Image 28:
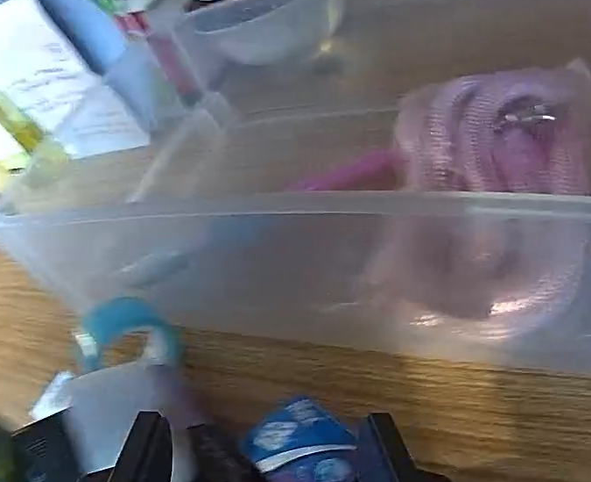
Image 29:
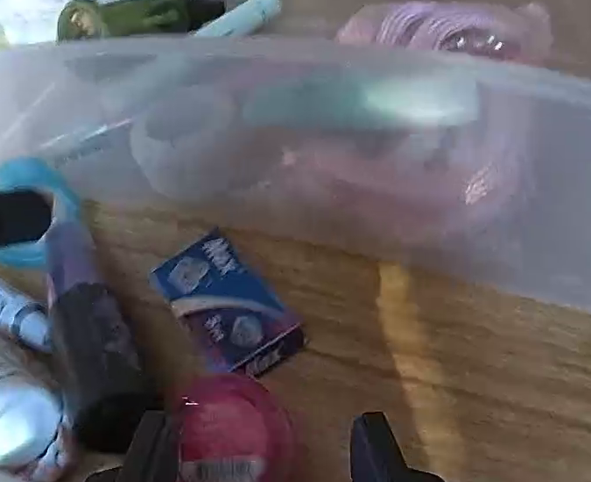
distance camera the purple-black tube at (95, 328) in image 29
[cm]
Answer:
13.4
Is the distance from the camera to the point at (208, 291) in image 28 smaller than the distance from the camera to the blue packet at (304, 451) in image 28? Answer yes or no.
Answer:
No.
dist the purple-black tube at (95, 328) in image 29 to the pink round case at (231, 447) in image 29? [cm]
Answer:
4.9
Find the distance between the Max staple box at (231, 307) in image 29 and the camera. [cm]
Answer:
15.3
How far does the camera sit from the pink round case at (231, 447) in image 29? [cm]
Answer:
11.6
